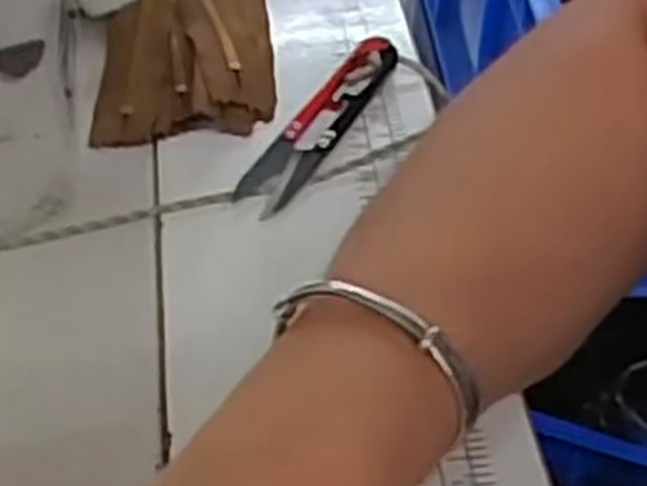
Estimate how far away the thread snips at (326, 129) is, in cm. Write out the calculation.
Opposite edges: (382, 37), (239, 201)
Real size: about 8.5 cm
Apparent size = sqrt((382 - 239)^2 + (201 - 37)^2) = 218 px
Focal length: about 1060 px
Distance from the camera = focal length * real size / apparent size = 1060 * 8.5 / 218 = 41.3 cm
